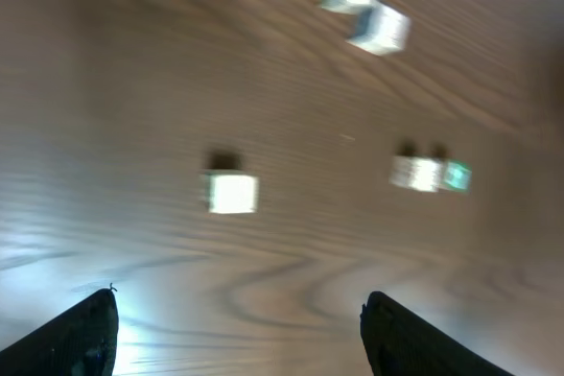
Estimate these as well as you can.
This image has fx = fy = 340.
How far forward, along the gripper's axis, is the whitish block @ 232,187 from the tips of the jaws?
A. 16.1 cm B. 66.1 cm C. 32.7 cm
A
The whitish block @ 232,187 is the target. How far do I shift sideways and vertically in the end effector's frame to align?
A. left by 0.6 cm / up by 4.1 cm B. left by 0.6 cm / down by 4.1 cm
B
